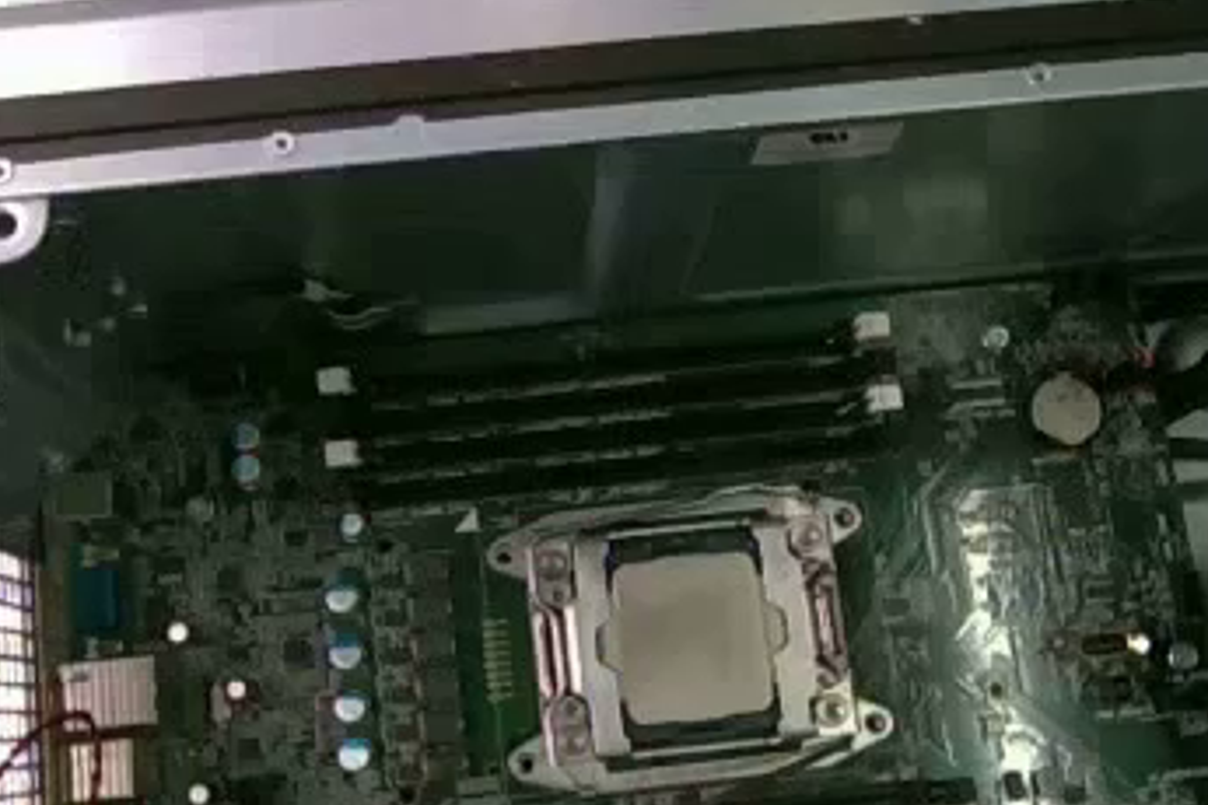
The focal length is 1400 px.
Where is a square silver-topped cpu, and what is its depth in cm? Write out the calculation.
Position in the image: (691, 645)
Edges: (537, 659), (846, 620)
Span in pixels = sqrt((846 - 537)^2 + (659 - 620)^2) = 311 px
Physical span ≈ 8.4 cm
Distance from the camera = focal length * physical span / span in pixels = 1400 * 8.4 / 311 = 37.8 cm
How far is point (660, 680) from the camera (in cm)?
36.7
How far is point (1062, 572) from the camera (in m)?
0.38
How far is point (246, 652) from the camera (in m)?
0.37
